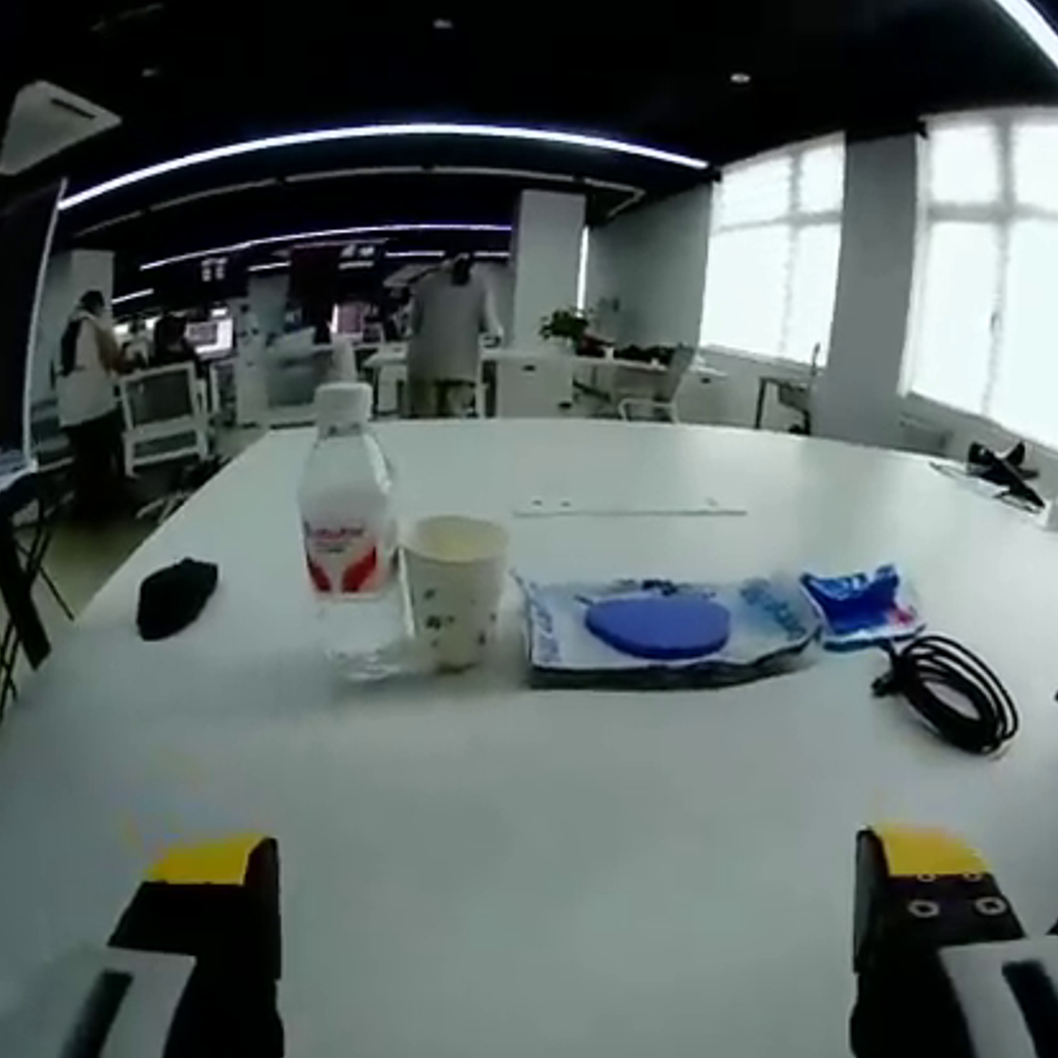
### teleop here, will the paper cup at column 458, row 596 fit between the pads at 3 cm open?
no

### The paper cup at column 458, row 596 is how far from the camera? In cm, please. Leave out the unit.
30.7

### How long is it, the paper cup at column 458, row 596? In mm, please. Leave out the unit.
99

